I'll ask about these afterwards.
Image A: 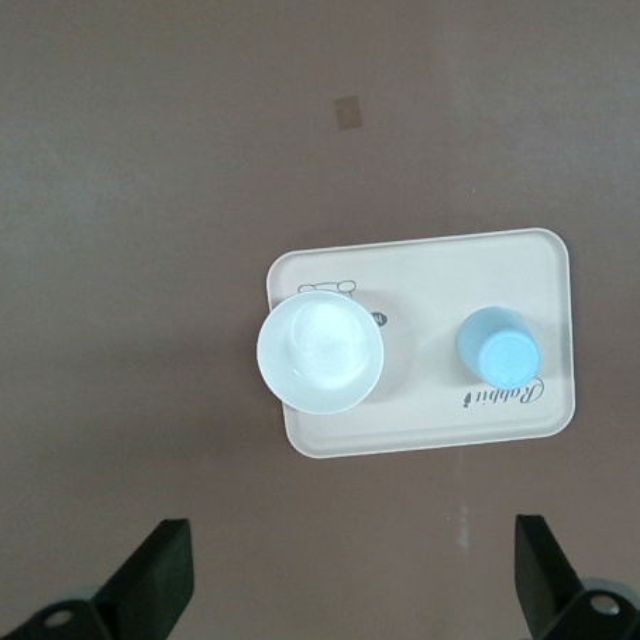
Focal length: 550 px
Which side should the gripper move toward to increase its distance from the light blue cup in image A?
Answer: left
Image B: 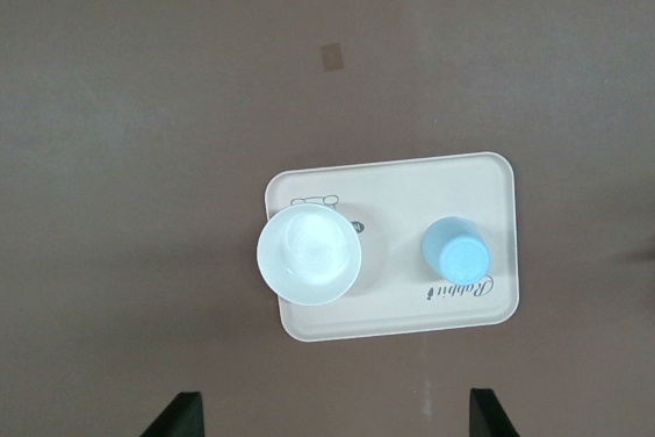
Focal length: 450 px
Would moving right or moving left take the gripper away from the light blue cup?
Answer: left
